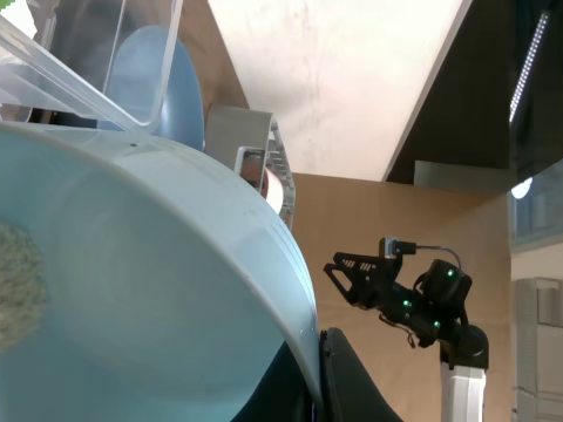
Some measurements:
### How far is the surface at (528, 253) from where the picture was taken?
About 83.9 inches from the camera.

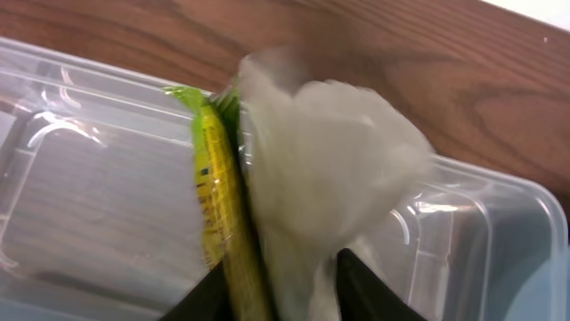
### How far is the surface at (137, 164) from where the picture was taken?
About 8.4 inches from the camera.

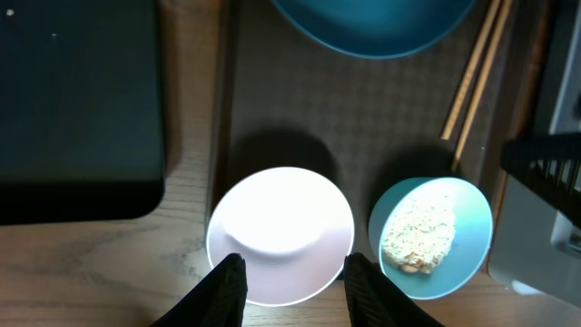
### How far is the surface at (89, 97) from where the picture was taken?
About 9.0 inches from the camera.

